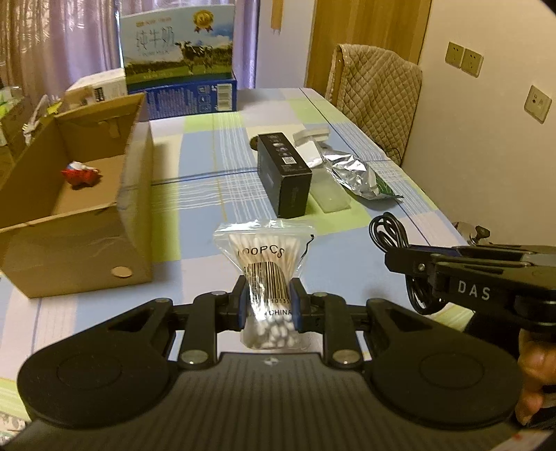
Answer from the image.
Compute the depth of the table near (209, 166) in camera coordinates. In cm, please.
46.6 centimeters
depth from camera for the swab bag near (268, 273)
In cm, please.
14.6 centimeters
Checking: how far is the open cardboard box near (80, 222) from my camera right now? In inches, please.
7.6 inches
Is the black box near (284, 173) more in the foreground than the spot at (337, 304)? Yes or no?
no
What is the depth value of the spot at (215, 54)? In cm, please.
52.2 centimeters
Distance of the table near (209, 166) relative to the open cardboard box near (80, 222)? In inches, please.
11.7 inches
